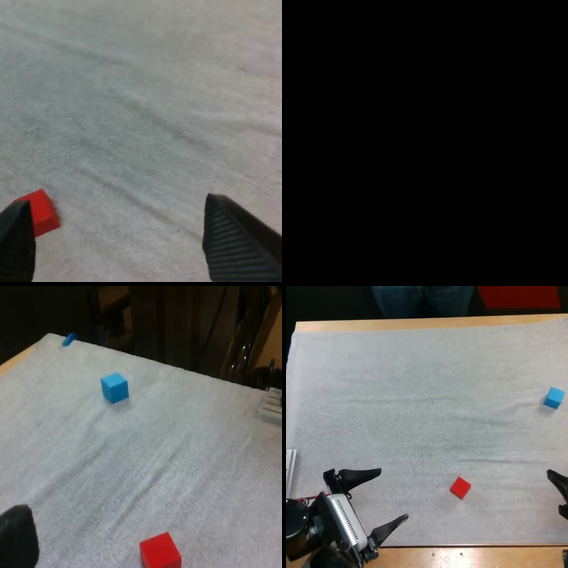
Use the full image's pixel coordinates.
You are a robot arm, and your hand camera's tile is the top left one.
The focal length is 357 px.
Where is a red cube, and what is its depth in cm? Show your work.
Position in the image: (37, 211)
Opposite edges: (29, 193), (48, 231)
Apparent size = √((48 − 29)² + (231 − 193)²) = 42 px
True size ≈ 5.1 cm
Distance = focal length × true size / apparent size = 357 × 5.1 / 42 = 43.3 cm
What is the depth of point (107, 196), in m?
0.447
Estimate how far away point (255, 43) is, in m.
0.536
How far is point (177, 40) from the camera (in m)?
0.566
